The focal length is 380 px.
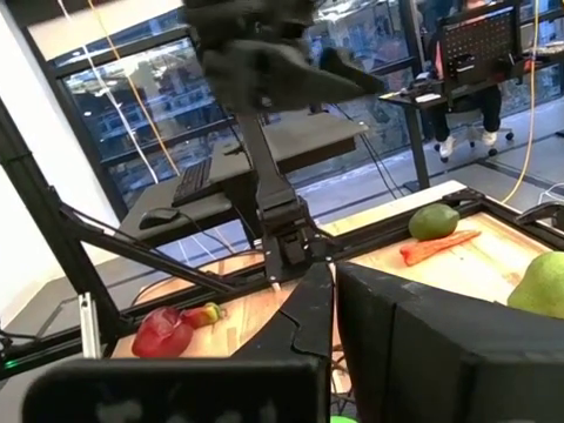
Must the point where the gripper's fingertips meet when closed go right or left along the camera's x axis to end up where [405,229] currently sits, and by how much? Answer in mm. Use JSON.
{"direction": "right", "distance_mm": 217}

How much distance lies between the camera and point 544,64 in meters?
2.172

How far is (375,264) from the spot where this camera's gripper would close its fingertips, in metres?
0.568

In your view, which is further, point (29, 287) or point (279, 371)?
point (29, 287)

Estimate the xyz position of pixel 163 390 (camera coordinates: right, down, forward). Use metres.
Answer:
(-0.011, 0.017, 0.036)

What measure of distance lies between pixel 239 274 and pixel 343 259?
0.669ft

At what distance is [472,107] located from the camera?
2.930m

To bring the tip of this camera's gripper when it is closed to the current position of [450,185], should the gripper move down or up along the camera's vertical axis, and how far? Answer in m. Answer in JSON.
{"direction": "up", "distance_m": 0.078}

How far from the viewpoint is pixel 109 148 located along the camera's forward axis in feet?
11.580

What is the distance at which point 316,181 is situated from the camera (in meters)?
3.701

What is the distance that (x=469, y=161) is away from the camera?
3.165m

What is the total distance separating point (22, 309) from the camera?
10.236 ft

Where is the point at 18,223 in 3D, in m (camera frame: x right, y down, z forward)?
(-2.089, 0.097, 3.073)

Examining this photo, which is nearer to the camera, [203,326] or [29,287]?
[203,326]

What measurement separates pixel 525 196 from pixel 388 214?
202.9 centimetres

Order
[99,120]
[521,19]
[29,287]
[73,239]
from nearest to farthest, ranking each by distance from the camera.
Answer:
[73,239] < [521,19] < [29,287] < [99,120]

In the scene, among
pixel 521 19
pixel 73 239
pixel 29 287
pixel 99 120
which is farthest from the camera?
pixel 99 120

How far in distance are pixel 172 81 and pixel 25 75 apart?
1.153m

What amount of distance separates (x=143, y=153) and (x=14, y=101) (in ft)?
3.360

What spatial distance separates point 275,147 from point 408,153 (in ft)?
9.567

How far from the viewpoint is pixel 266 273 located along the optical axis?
0.695m

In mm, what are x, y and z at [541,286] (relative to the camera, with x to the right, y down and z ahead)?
(292, 84, 414)

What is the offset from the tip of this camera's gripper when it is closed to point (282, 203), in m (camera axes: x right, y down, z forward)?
(-0.013, -0.032, 0.551)

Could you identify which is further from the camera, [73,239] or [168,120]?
[168,120]

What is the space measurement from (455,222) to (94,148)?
3564 millimetres

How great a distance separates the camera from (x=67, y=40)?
10.616 feet

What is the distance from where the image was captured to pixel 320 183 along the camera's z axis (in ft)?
12.193
